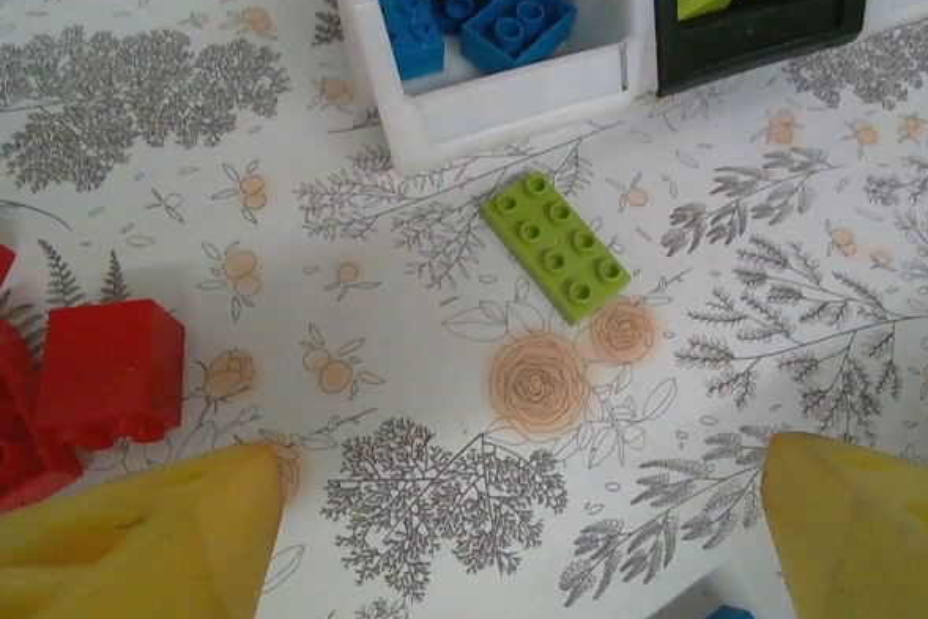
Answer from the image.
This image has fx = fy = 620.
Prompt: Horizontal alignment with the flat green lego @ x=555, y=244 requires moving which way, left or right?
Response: right

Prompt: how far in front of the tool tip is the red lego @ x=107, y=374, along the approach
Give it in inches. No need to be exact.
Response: 3

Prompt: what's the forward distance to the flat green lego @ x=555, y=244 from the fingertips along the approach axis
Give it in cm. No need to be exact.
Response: 16

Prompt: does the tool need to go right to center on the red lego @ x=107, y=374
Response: no

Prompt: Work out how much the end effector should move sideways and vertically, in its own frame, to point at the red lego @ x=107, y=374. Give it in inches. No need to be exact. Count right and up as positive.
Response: [-5, -2]

